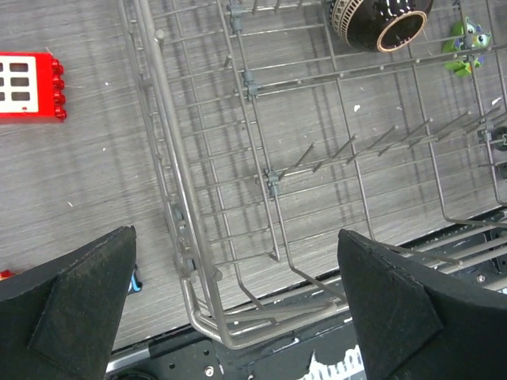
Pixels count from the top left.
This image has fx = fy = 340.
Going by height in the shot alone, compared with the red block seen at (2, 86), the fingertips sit lower.
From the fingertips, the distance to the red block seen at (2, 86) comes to 31.1 centimetres.
